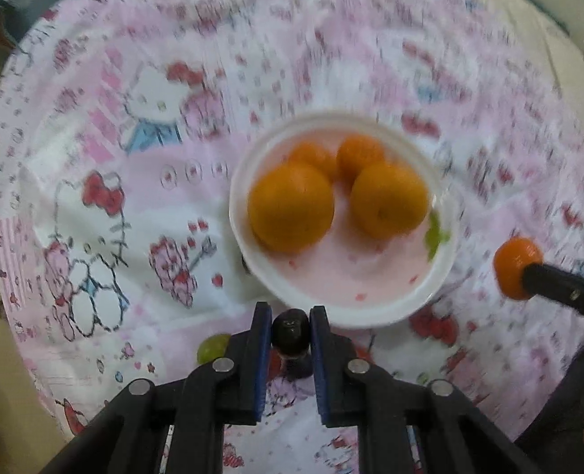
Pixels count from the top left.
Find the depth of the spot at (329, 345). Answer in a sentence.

The scene depth at the spot at (329, 345) is 89 millimetres.

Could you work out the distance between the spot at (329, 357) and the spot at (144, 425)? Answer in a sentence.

The direct distance between the spot at (329, 357) and the spot at (144, 425) works out to 60 millimetres.

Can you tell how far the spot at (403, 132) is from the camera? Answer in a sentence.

The camera sees the spot at (403, 132) at a depth of 267 millimetres.

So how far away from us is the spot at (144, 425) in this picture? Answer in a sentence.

From the viewpoint of this photo, the spot at (144, 425) is 51 millimetres away.

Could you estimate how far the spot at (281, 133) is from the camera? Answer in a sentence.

From the lens, the spot at (281, 133) is about 240 millimetres away.

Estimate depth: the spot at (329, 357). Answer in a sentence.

The spot at (329, 357) appears at a camera distance of 83 millimetres.

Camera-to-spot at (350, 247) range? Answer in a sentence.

The distance from the camera to the spot at (350, 247) is 230 millimetres.

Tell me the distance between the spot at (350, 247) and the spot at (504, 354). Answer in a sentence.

The Euclidean distance from the spot at (350, 247) to the spot at (504, 354) measures 204 millimetres.

